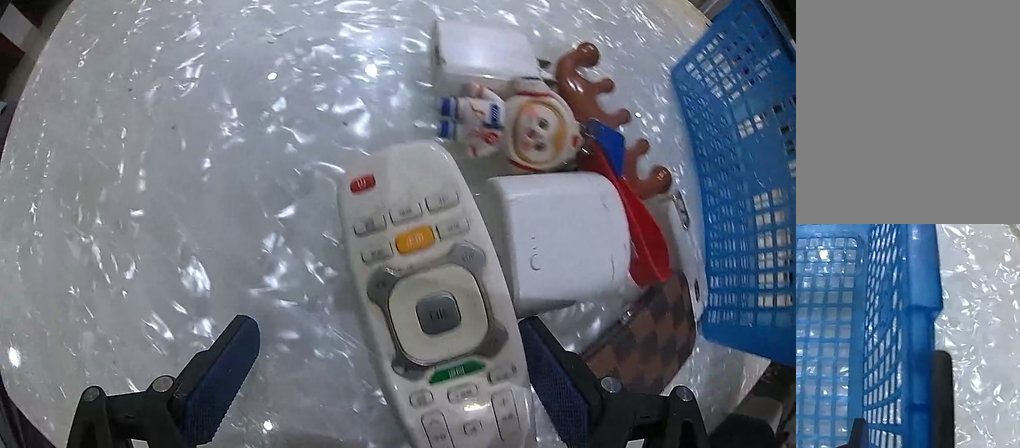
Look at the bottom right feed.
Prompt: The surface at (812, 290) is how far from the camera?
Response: ~21.1 centimeters

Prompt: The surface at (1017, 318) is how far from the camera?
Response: ~23.4 centimeters

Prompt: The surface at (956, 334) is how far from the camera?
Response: ~21.9 centimeters

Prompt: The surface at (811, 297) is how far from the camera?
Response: ~20.9 centimeters

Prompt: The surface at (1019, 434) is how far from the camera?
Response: ~19.9 centimeters

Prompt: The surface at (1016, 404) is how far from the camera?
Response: ~20.7 centimeters

